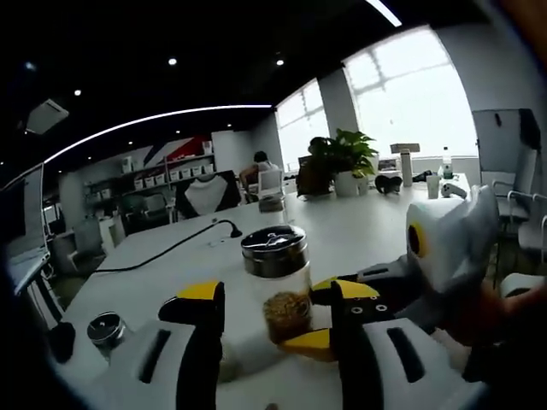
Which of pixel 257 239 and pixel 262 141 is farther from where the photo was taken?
pixel 262 141

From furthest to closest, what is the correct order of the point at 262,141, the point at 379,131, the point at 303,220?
the point at 262,141 > the point at 379,131 > the point at 303,220

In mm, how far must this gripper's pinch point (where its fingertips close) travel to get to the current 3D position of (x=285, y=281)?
10

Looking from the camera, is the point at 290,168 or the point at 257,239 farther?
the point at 290,168

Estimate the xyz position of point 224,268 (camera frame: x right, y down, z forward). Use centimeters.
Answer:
(-11.5, 13.6, 34.4)

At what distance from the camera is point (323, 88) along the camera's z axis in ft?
8.655

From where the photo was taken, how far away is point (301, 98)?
329.2 cm

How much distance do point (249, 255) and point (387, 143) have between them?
260.5 cm

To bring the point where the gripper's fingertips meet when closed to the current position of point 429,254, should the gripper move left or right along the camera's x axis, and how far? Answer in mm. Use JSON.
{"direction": "right", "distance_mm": 96}

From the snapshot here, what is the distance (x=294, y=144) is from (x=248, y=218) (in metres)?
3.420

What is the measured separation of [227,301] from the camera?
0.769ft

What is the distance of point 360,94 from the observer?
2.166 m

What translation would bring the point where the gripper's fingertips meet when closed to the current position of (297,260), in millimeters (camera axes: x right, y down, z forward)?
(15, -9, 1)

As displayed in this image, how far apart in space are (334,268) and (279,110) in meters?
4.462

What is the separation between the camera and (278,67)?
2.561 metres

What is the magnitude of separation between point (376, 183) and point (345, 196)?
7.19 inches

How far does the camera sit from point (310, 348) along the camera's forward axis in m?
0.101

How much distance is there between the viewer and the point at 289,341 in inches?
4.61

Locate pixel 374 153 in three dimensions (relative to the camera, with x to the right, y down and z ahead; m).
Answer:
(0.499, -0.263, 0.823)

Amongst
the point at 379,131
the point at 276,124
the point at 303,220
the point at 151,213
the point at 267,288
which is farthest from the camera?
the point at 276,124

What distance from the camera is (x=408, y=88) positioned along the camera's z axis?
4.892 ft

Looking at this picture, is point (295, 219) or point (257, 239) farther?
point (295, 219)

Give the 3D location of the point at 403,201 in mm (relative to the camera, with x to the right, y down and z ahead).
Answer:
(498, -9, 597)

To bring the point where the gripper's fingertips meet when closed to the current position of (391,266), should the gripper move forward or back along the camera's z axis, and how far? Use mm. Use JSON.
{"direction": "forward", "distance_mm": 22}

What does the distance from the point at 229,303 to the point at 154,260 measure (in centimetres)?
33.9

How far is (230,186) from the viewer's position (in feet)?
3.864

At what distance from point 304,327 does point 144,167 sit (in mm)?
5379
